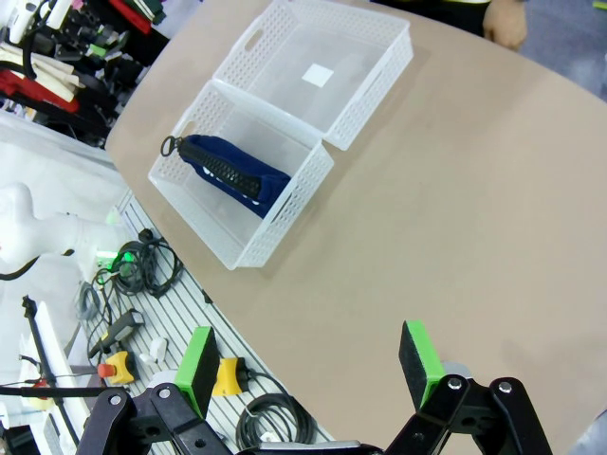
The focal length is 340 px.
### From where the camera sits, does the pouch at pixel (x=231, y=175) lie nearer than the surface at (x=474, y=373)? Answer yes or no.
no

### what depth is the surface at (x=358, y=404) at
0.41 meters

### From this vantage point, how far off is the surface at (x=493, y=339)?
0.35 meters

